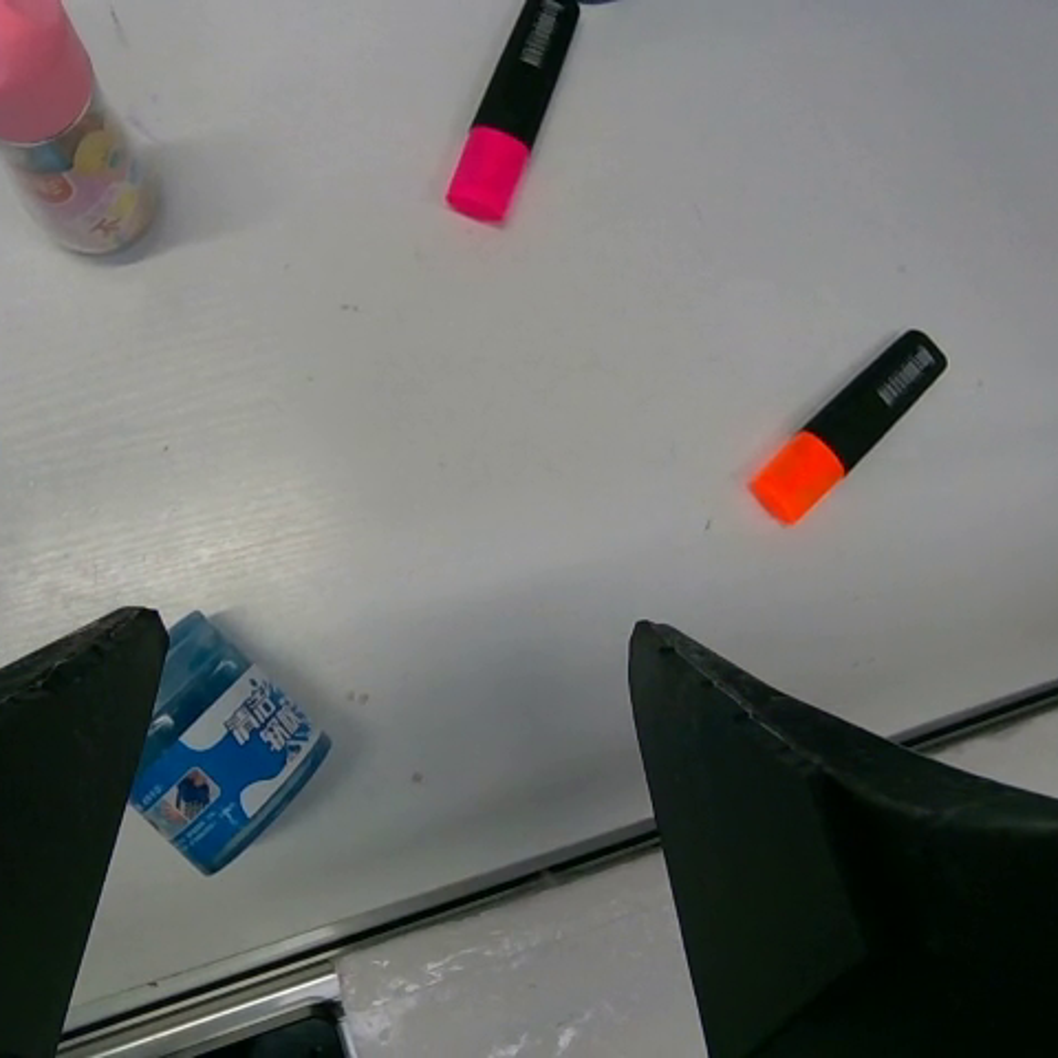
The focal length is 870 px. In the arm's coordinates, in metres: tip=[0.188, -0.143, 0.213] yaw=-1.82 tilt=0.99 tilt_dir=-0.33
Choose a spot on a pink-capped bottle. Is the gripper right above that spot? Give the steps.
Pink-capped bottle: at (12, 65)
Where the gripper would land: (346, 629)
Error right in the image ≈ -0.098 m
Error up in the image ≈ 0.149 m
Image right, in the arm's axes = (cos(yaw), sin(yaw)) = (cos(-1.82), sin(-1.82)) = (-0.247, -0.969)
Image up, in the arm's axes = (-sin(yaw), cos(yaw)) = (0.969, -0.247)
Move = error right × image right + error up × image up = -0.098 × (-0.247, -0.969) + 0.149 × (0.969, -0.247) = (0.169, 0.058) m
Target = tip + move = (0.188, -0.143) + (0.169, 0.058) = (0.357, -0.085) m
Distance to move = √(0.169² + 0.058²) = 0.179 m
Lined up (within 0.02 m)? 0.179 ≥ 0.02, so no
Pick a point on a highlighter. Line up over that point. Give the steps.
Highlighter: at (845, 430)
Where the gripper would land: (346, 629)
Error right in the image ≈ 0.206 m
Error up in the image ≈ 0.084 m
Image right, in the arm's axes = (cos(yaw), sin(yaw)) = (cos(-1.82), sin(-1.82)) = (-0.247, -0.969)
Image up, in the arm's axes = (-sin(yaw), cos(yaw)) = (0.969, -0.247)
Move = error right × image right + error up × image up = 0.206 × (-0.247, -0.969) + 0.084 × (0.969, -0.247) = (0.031, -0.220) m
Target = tip + move = (0.188, -0.143) + (0.031, -0.220) = (0.219, -0.363) m
Distance to move = √(0.031² + (-0.220)²) = 0.222 m
Lined up before moving (within 0.02 m)? 0.222 ≥ 0.02, so no
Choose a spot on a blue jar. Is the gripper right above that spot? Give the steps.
Blue jar: at (232, 748)
Where the gripper would land: (346, 629)
Error right in the image ≈ -0.038 m
Error up in the image ≈ -0.040 m
Image right, in the arm's axes = (cos(yaw), sin(yaw)) = (cos(-1.82), sin(-1.82)) = (-0.247, -0.969)
Image up, in the arm's axes = (-sin(yaw), cos(yaw)) = (0.969, -0.247)
Move = error right × image right + error up × image up = -0.038 × (-0.247, -0.969) + (-0.040) × (0.969, -0.247) = (-0.029, 0.047) m
Target = tip + move = (0.188, -0.143) + (-0.029, 0.047) = (0.159, -0.096) m
Distance to move = √((-0.029)² + 0.047²) = 0.055 m
Lined up (within 0.02 m)? 0.055 ≥ 0.02, so no
